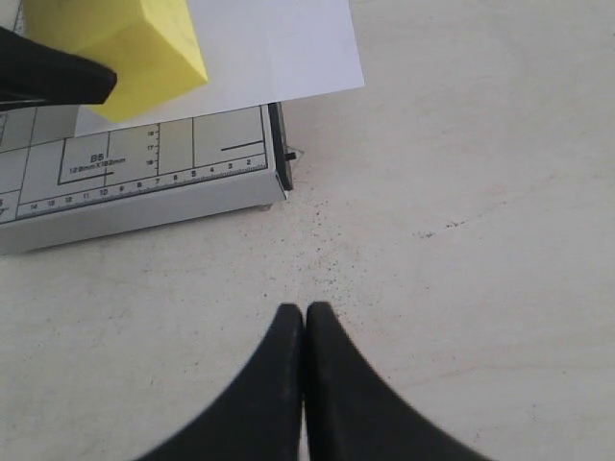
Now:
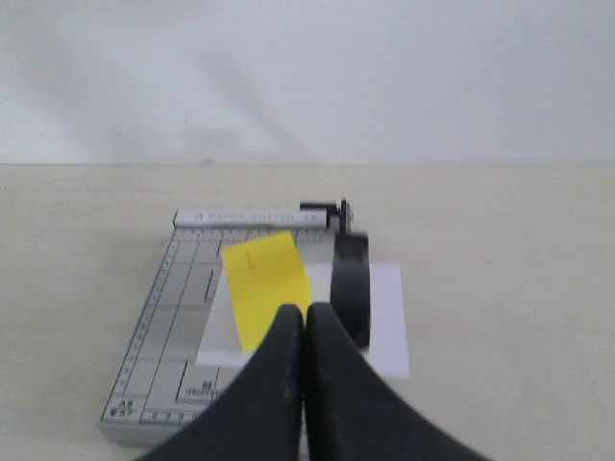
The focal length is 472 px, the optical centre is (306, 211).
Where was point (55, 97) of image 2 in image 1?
out of view
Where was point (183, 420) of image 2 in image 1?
[73, 202]
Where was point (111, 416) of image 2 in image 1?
out of view
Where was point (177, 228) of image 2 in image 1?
out of view
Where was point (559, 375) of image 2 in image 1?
[564, 45]
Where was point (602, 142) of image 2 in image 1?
out of view
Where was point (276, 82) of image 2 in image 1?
out of view
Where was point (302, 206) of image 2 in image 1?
out of view
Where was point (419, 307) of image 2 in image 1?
[372, 14]
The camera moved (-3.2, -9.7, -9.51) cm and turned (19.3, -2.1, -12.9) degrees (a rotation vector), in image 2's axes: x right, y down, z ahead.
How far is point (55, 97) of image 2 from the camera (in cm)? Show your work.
In image 1: out of view, so can't triangulate
Depth by eye ≈ 58.5 cm
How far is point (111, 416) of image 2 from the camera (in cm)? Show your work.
In image 1: out of view, so can't triangulate
Depth by eye ≈ 35.1 cm
